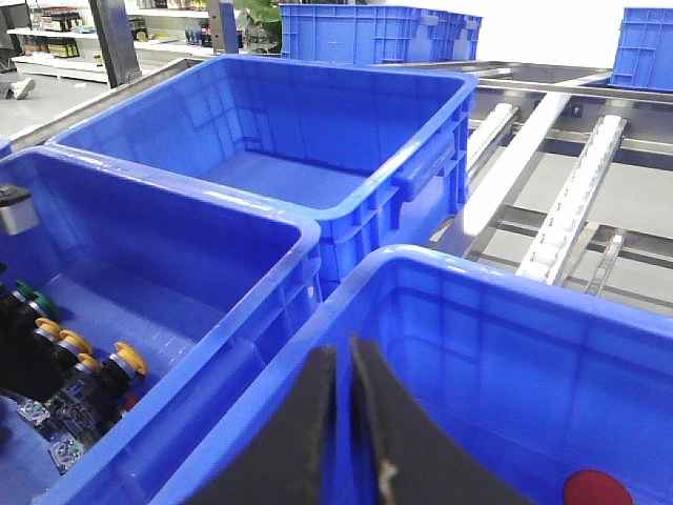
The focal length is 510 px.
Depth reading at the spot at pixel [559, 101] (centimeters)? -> 82.6 centimeters
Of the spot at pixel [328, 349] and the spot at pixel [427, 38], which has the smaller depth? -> The spot at pixel [328, 349]
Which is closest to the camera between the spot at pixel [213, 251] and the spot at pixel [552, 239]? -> The spot at pixel [213, 251]
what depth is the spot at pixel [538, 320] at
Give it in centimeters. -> 31.9 centimeters
